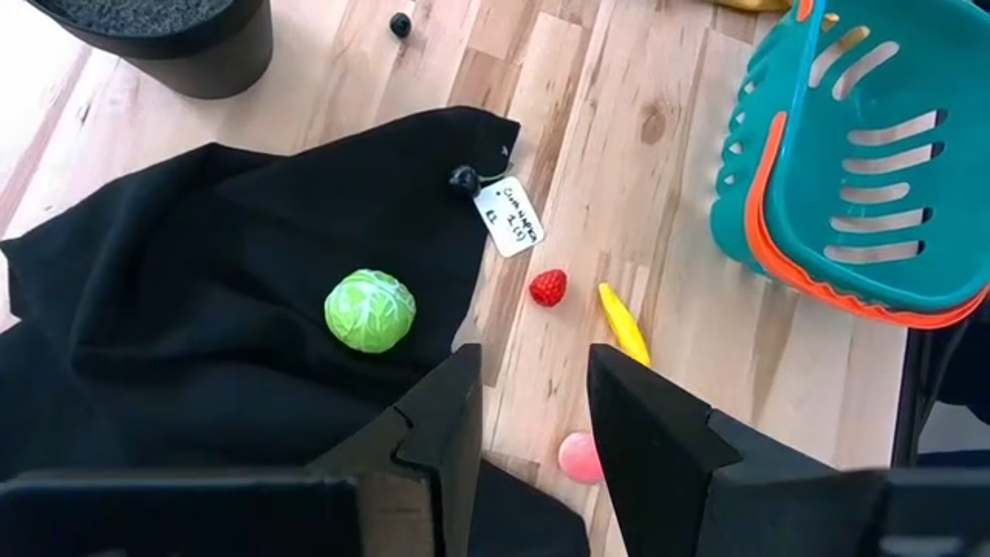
- Which way would a fan aimed from the pink ball at pixel (579, 461) at the lime-green cabbage ball at pixel (368, 307) push the air, right or left as seen by the camera?
- left
- Filling the blank in 'the lime-green cabbage ball at pixel (368, 307) is to the ___ of the pink ball at pixel (579, 461)', which word makes it false, right or left?
- right
